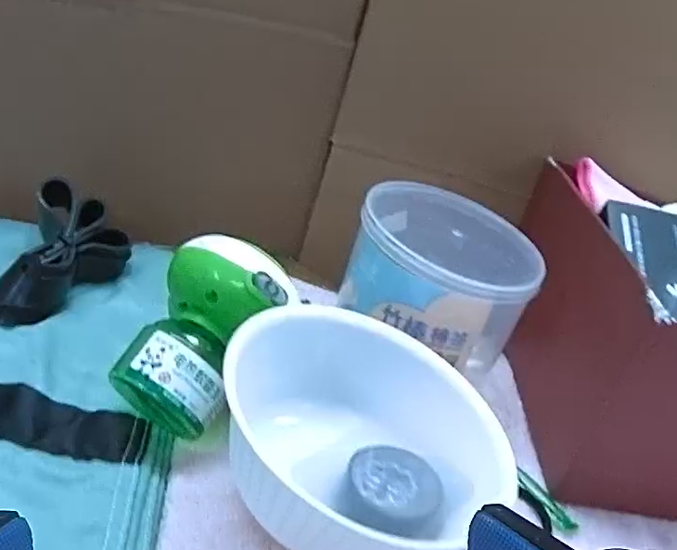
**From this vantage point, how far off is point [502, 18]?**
Point [502, 18] sits about 37.8 cm away.

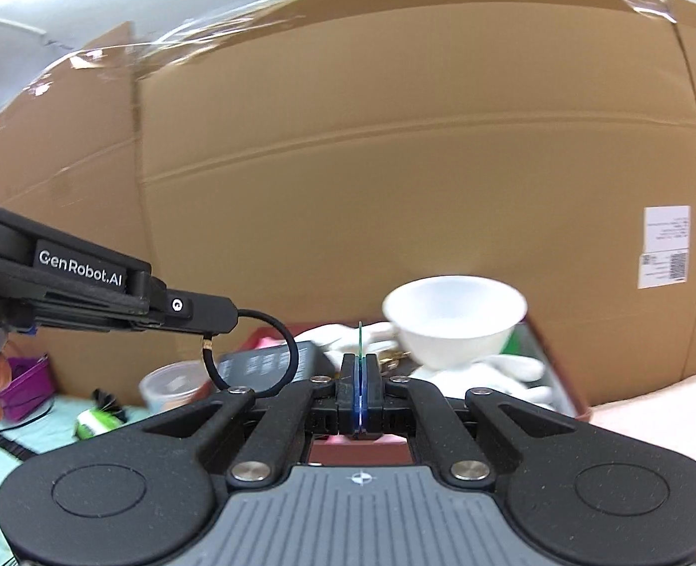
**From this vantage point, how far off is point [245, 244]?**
Point [245, 244] sits about 38.6 cm away.

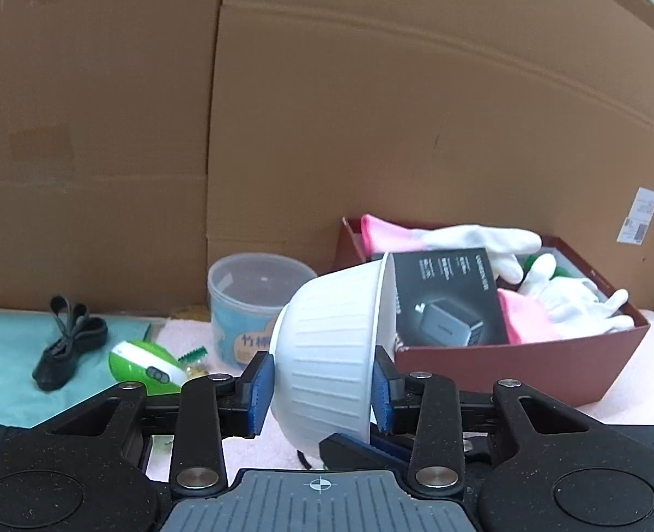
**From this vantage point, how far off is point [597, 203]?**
Point [597, 203] sits about 45.1 cm away.

